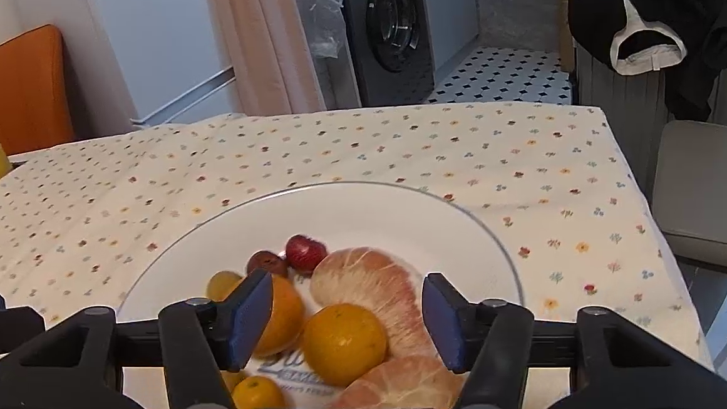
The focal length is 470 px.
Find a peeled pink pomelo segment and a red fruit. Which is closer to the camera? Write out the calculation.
Peeled pink pomelo segment: pixel (364, 277), depth ≈ 23.8 cm
Red fruit: pixel (305, 252), depth ≈ 26.4 cm
Compare the depths: 23.8 < 26.4
Answer: peeled pink pomelo segment
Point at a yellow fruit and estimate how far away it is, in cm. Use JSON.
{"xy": [344, 345], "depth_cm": 19.1}
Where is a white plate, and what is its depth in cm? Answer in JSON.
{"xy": [420, 229], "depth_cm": 25.8}
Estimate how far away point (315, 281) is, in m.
0.249
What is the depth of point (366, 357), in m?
0.190
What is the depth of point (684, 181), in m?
0.704
